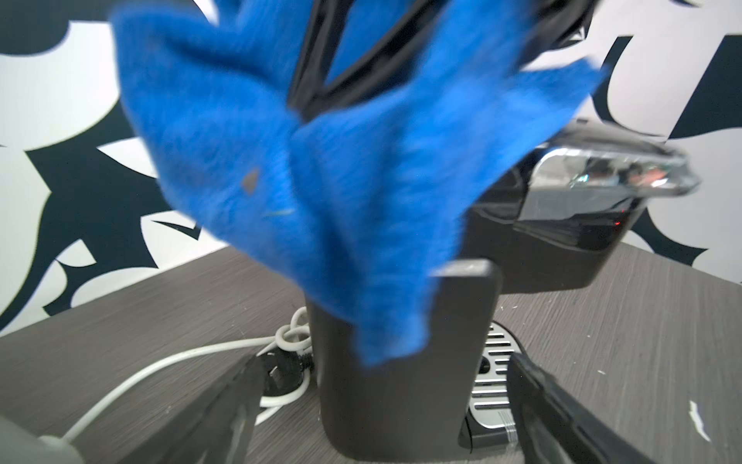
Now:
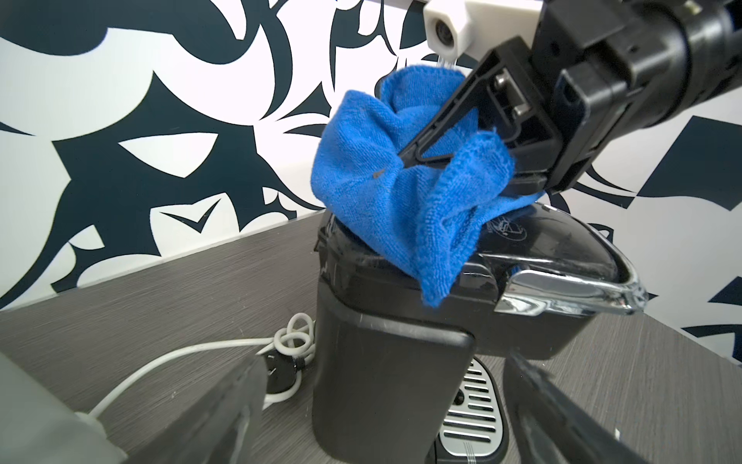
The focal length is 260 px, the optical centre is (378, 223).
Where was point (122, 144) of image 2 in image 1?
[101, 149]
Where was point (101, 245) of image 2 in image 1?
[92, 261]
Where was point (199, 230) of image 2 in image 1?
[196, 237]
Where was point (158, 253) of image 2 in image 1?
[154, 265]
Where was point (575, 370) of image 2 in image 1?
[627, 338]
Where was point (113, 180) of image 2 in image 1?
[97, 189]
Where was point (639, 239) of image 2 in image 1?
hidden
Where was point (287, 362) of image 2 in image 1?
[291, 360]
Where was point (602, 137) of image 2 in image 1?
moved
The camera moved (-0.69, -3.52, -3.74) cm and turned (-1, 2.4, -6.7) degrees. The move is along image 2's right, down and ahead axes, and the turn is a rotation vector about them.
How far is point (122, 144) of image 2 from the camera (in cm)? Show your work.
Same point in image 1: (101, 149)
Lens distortion: small
With the camera's turn undone = (101, 149) rotated by (1, -2.4, 6.7) degrees = (86, 106)
Disparity in y = 106 - 144 = -38 px
Pixels from centre = 106 - 223 = -117 px
Depth = (focal length · move down - pixels from centre · move ahead) / disparity = (260 · (-3.52) - (-117) · (-3.74)) / (-38) = (-915.2 - 437.58) / (-38) = -1352.78 / (-38) = 35.6 cm
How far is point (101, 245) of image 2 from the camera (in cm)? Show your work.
Same point in image 1: (92, 261)
Lens distortion: small
With the camera's turn undone = (92, 261) rotated by (1, -2.4, 6.7) degrees = (65, 222)
Disparity in x = 65 - 101 = -36 px
Pixels from centre = 65 - 378 = -313 px
Depth = (focal length · move right - pixels from centre · move ahead) / disparity = (260 · (-0.69) - (-313) · (-3.74)) / (-36) = (-179.4 - 1170.62) / (-36) = -1350.02 / (-36) = 37.5 cm
